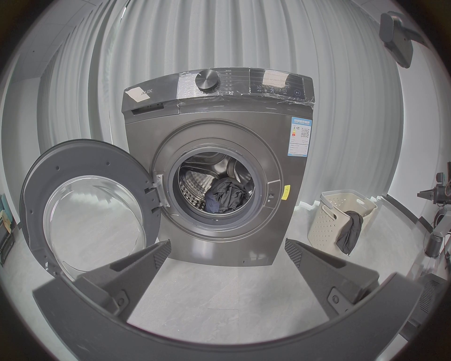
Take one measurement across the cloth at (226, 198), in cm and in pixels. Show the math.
Actual size: about 16.8 cm
Opposite edges: (226, 177), (227, 212)
Apparent size = sqrt((227 - 226)^2 + (212 - 177)^2) = 35 px
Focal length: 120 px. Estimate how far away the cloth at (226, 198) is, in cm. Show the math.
Depth = focal length * actual size / apparent size = 120 * 16.8 / 35 = 57.6 cm
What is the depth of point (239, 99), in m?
0.273
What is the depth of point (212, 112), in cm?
29.4
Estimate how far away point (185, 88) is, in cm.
26.7
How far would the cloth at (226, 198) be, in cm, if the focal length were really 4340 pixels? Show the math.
Depth = focal length * actual size / apparent size = 4340 * 16.8 / 35 = 2083.2 cm
